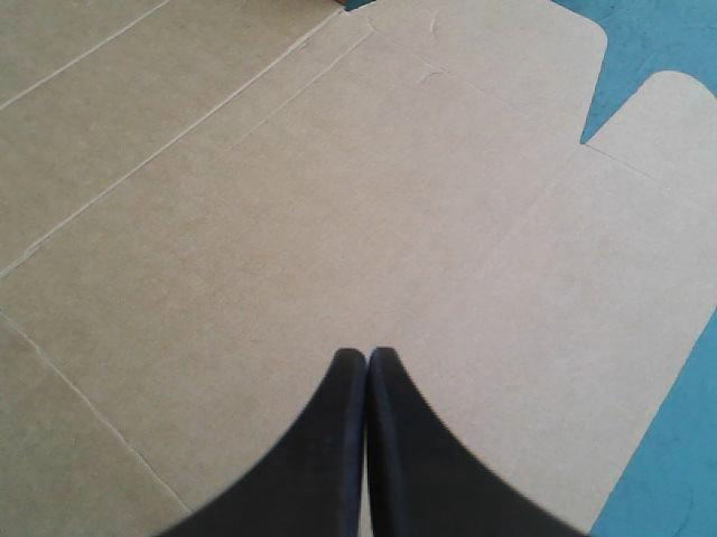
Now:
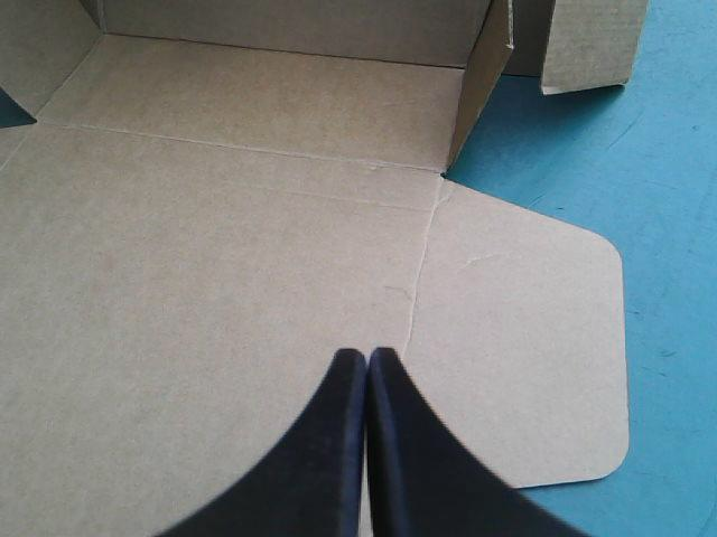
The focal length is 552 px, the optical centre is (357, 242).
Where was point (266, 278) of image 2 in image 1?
[259, 254]
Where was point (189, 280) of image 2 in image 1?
[180, 250]
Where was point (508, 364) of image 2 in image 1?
[498, 358]
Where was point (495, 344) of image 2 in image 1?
[487, 337]
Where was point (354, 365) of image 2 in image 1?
on the gripper
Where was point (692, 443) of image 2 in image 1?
[671, 449]
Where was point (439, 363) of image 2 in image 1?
[430, 353]
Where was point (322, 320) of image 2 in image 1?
[314, 302]
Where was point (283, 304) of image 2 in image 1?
[276, 283]
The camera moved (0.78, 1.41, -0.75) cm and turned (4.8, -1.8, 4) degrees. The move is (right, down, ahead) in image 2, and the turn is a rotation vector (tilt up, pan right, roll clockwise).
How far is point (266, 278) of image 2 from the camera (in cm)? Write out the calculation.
Same point in image 1: (259, 254)
Lens distortion: small
Without the rotation = (259, 254) rotated by (-4.8, 1.8, -4) degrees = (279, 306)
Parallax in y = 306 − 278 = 28 px
Pixels from centre = 306 − 242 = 64 px
Depth = (focal length × move down − pixels from centre × move ahead) / parallax = (552 × 1.41 − 64 × (-0.75)) / 28 = (778.32 − (-48)) / 28 = 826.32 / 28 = 29.5 cm
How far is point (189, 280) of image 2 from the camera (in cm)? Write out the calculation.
Same point in image 1: (180, 250)
Lens distortion: small
Without the rotation = (180, 250) rotated by (-4.8, 1.8, -4) degrees = (201, 308)
Parallax in y = 308 − 280 = 28 px
Pixels from centre = 308 − 242 = 66 px
Depth = (focal length × move down − pixels from centre × move ahead) / parallax = (552 × 1.41 − 66 × (-0.75)) / 28 = (778.32 − (-49.5)) / 28 = 827.82 / 28 = 29.6 cm
